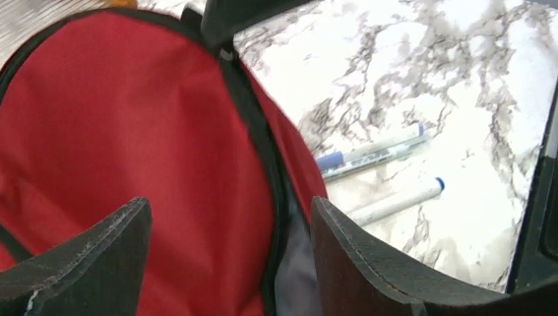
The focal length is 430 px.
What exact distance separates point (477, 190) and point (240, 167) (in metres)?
0.255

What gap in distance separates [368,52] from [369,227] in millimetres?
227

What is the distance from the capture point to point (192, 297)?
0.879 ft

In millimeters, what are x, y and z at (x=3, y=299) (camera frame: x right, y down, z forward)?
(-41, 21, 60)

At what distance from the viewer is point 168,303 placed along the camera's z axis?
27.1 centimetres

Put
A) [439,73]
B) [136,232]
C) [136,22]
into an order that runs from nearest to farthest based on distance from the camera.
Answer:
[136,232], [136,22], [439,73]

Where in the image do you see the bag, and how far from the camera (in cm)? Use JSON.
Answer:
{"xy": [124, 129], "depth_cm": 28.1}

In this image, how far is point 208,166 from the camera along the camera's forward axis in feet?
0.880

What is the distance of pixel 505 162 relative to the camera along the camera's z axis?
42.3 centimetres

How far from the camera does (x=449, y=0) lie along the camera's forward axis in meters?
0.573

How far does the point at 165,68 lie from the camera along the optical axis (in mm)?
279

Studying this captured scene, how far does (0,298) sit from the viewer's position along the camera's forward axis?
0.060m

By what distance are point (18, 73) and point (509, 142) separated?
0.452m

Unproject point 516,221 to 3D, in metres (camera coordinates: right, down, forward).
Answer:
(0.207, 0.056, 0.387)

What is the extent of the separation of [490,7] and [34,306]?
2.070 ft

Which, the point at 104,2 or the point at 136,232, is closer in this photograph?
the point at 136,232

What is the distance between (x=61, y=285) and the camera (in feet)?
0.244

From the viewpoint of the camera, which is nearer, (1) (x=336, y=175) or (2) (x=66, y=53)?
(2) (x=66, y=53)
